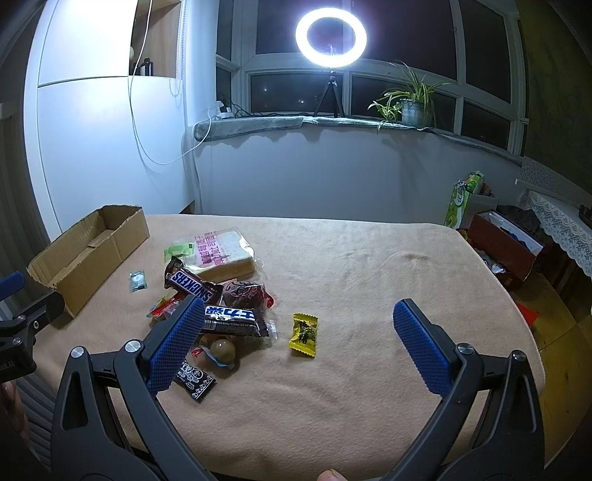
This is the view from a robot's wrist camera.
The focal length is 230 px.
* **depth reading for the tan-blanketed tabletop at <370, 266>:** 0.332 meters
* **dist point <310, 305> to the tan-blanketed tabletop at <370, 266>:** 0.120 meters
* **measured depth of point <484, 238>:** 0.607 meters
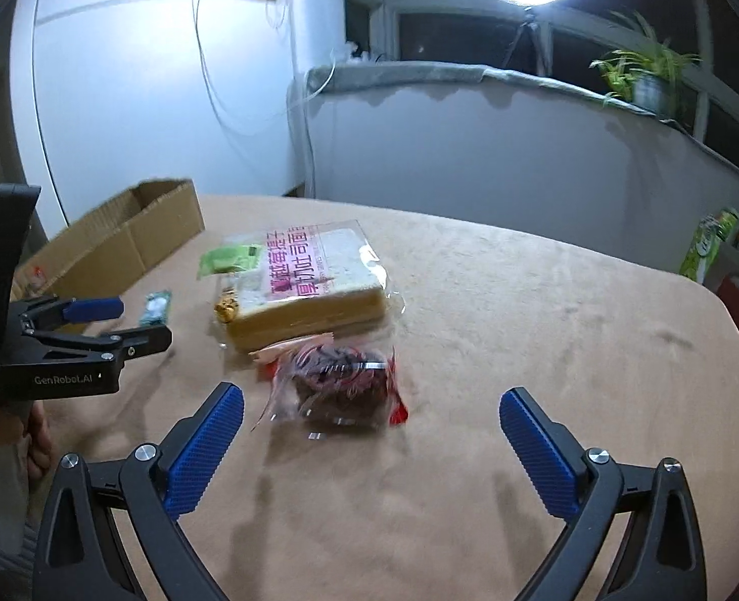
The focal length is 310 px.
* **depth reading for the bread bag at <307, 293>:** 0.186 meters
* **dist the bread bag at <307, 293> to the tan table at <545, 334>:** 0.162 meters
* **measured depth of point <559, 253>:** 0.267 meters
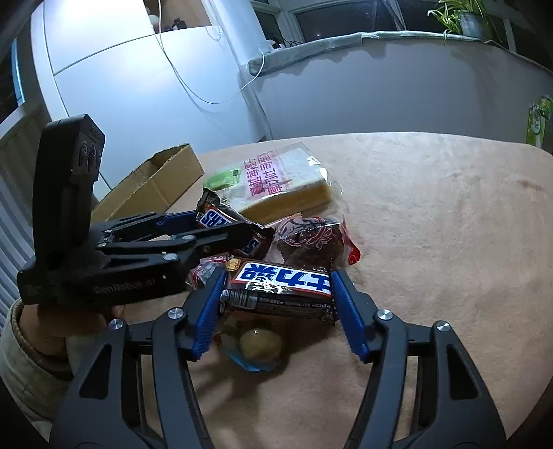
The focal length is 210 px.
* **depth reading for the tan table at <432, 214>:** 0.148 meters
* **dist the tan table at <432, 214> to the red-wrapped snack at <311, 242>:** 0.113 meters
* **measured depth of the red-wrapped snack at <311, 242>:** 0.136 meters
